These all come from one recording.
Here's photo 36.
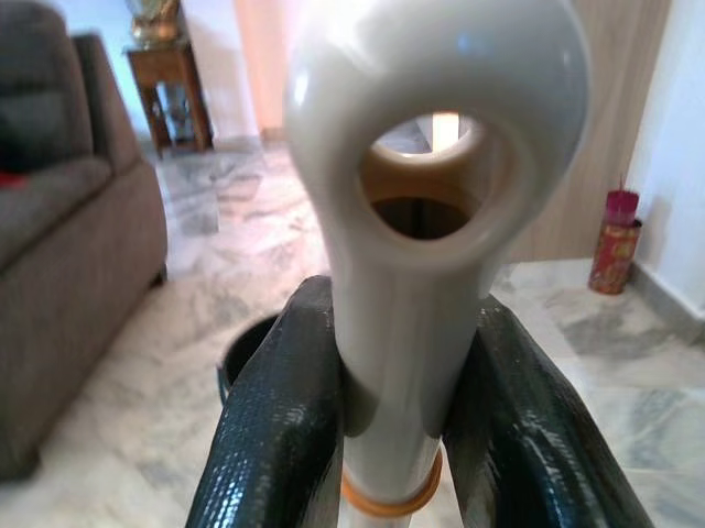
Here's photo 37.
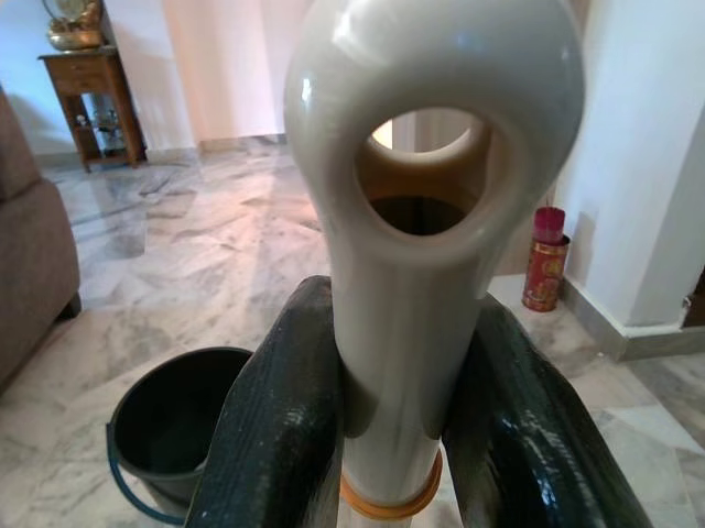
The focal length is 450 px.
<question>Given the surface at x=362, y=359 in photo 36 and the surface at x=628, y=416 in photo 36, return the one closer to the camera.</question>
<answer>The surface at x=362, y=359 in photo 36</answer>
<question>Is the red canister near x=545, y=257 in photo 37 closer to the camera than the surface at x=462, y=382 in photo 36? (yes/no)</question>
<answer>No</answer>
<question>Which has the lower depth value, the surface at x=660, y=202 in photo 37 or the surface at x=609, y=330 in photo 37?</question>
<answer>The surface at x=660, y=202 in photo 37</answer>
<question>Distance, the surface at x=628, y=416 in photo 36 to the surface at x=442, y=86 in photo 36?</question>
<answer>44.9 in</answer>
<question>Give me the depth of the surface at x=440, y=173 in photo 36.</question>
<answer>2.5 in</answer>
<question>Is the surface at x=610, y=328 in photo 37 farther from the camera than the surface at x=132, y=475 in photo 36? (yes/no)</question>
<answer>Yes</answer>
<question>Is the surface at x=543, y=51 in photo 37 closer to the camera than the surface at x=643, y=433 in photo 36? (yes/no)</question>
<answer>Yes</answer>
